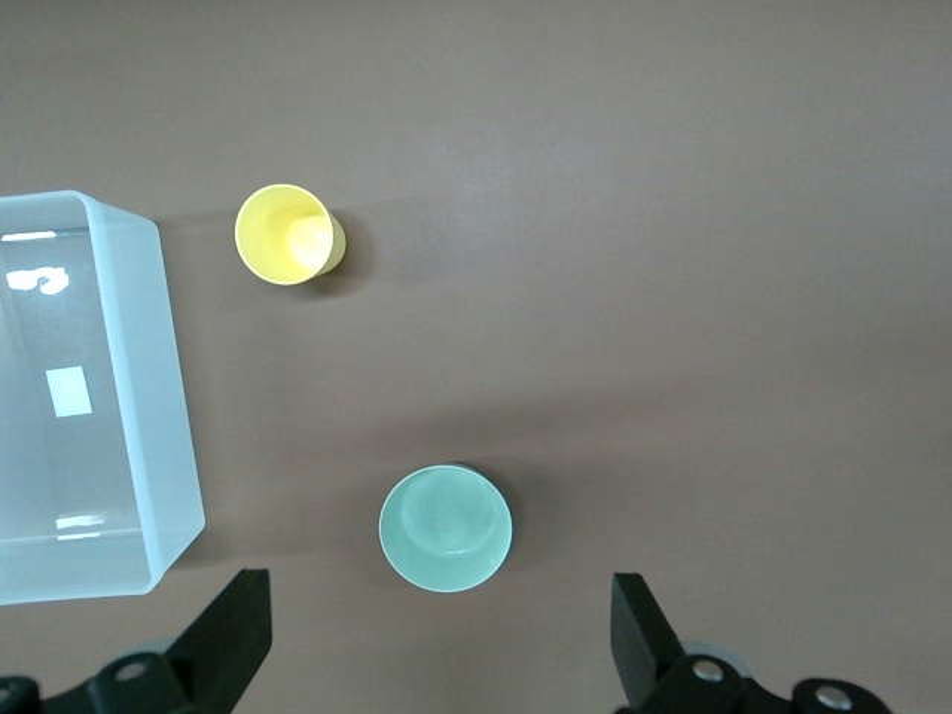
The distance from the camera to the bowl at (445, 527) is 57.0cm.
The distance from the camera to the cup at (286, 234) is 52.4cm.
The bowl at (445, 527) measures 12.7cm across.
